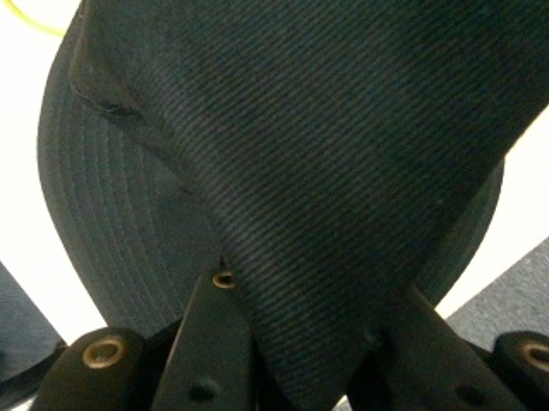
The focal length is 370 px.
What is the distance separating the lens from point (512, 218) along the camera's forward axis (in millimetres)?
330

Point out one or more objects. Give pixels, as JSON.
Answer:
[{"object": "black hat", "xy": [326, 146]}]

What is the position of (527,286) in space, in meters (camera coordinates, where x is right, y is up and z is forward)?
(0.660, -0.214, 1.027)

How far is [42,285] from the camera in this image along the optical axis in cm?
31.5

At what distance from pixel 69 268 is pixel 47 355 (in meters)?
0.178

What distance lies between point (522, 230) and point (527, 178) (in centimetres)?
4.4

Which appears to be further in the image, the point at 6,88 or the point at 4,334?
the point at 4,334

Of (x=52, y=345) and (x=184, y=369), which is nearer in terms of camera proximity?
(x=184, y=369)

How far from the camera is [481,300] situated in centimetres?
102.2

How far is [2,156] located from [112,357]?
0.340 metres

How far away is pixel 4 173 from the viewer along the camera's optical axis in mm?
313

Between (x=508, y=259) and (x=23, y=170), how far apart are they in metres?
0.431

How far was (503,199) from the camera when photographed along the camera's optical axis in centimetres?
32.9

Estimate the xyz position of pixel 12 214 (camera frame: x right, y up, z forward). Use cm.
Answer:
(-23.4, -0.8, 31.3)

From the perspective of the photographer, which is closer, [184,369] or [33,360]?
[184,369]

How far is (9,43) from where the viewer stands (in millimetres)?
313

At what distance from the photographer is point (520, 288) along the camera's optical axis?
40.41 inches

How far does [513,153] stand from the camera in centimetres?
33.0
